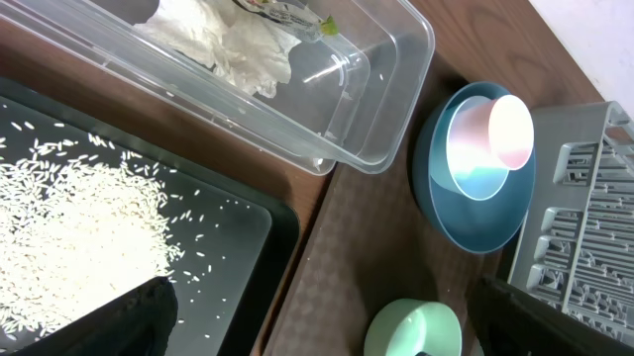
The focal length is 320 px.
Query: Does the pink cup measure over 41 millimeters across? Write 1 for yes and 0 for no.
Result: 1
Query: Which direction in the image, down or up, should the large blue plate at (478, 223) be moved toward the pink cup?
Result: Up.
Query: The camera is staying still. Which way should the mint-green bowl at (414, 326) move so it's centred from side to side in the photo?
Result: Left.
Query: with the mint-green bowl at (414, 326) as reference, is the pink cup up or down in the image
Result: Up.
